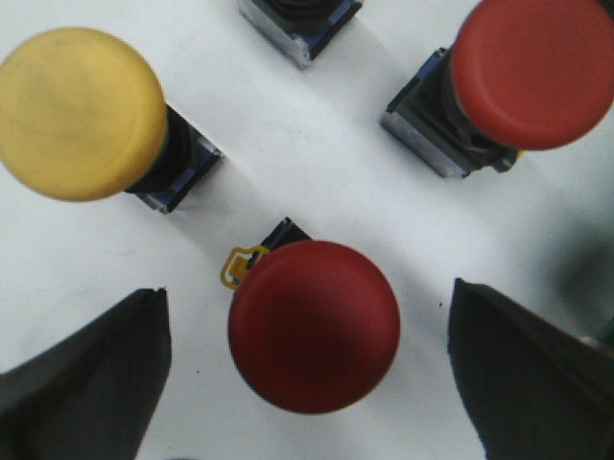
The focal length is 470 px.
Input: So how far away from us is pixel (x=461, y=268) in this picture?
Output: 18.2 cm
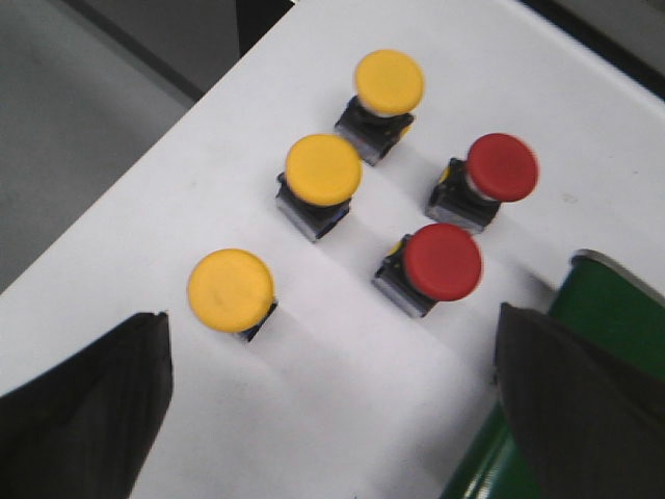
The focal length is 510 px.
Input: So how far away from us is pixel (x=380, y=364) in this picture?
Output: 30.1 cm
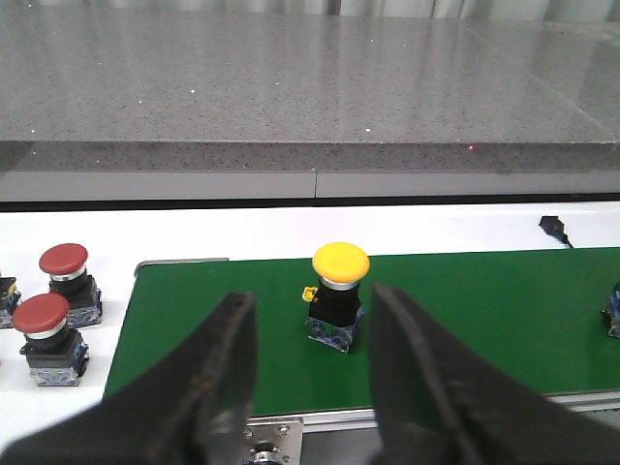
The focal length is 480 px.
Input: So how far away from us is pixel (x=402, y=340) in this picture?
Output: 8.7 cm
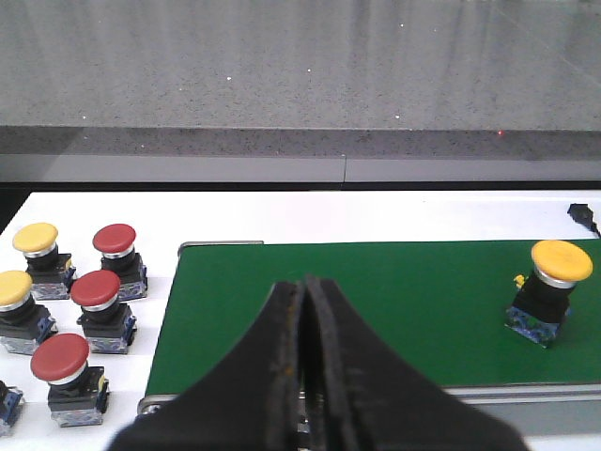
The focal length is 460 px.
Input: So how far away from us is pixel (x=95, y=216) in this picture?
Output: 57.3 cm
